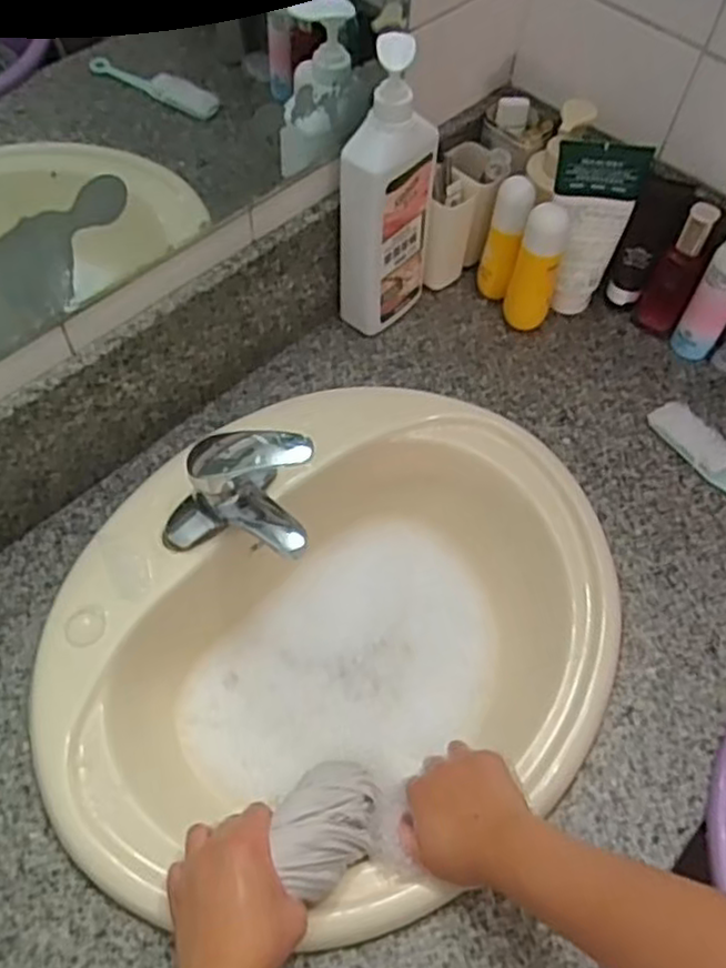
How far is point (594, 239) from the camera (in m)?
0.800
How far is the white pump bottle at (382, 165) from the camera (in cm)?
76.7
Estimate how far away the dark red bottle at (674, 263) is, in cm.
82.2
